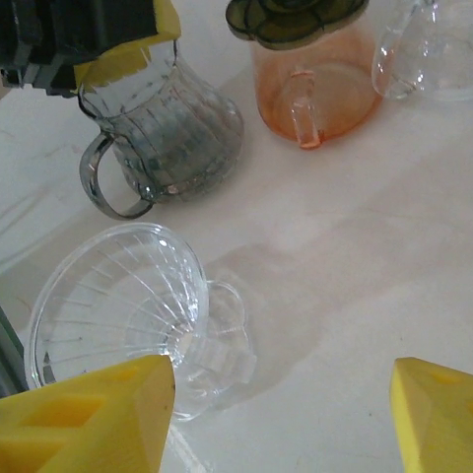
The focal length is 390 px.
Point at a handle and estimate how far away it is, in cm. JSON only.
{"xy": [302, 79], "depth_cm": 24.5}
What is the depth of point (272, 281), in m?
0.27
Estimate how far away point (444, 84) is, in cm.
28.9
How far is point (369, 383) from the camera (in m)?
0.22
